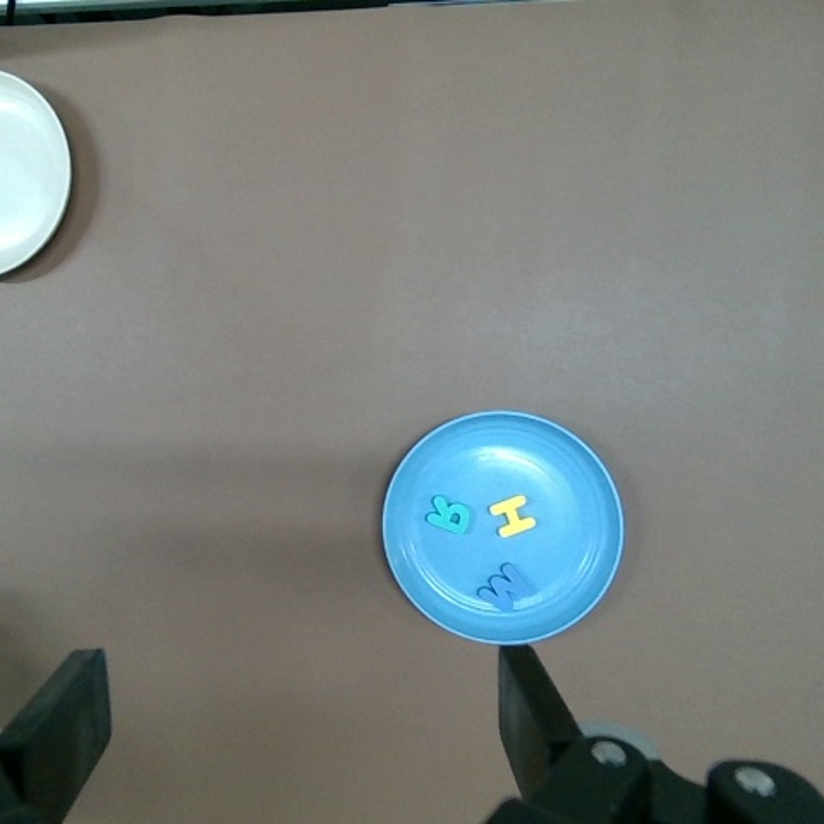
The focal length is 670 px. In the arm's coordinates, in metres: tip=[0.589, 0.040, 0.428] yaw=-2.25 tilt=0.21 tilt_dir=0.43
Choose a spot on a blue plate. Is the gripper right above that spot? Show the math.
Blue plate: at (569, 488)
Where the gripper would land: (425, 472)
Offset right in the image ≈ 0.120 m
Offset up in the image ≈ -0.014 m
Image right, in the arm's axes = (cos(yaw), sin(yaw)) = (cos(-2.25), sin(-2.25)) = (-0.628, -0.778)
Image up, in the arm's axes = (-sin(yaw), cos(yaw)) = (0.778, -0.628)
Move = offset right × image right + offset up × image up = 0.120 × (-0.628, -0.778) + (-0.014) × (0.778, -0.628) = (-0.086, -0.085) m
New position = tip + move = (0.589, 0.040) + (-0.086, -0.085) = (0.503, -0.045) m
Length of the move = √((-0.086)² + (-0.085)²) = 0.121 m
Lined up (within 0.02 m)? 0.121 ≥ 0.02, so no
